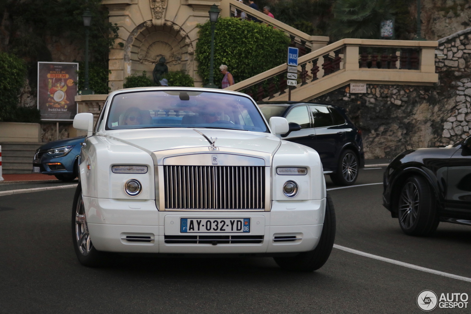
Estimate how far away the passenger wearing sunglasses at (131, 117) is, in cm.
642.2
